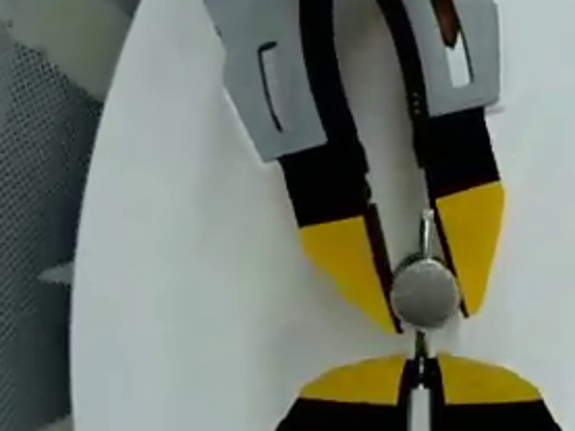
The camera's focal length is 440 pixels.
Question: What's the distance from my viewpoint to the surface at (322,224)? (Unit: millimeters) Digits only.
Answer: 131

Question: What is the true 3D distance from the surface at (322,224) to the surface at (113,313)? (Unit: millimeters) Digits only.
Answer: 143

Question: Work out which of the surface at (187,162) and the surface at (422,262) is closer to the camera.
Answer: surface at (422,262)

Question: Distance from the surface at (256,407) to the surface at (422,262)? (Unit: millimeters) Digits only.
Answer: 118

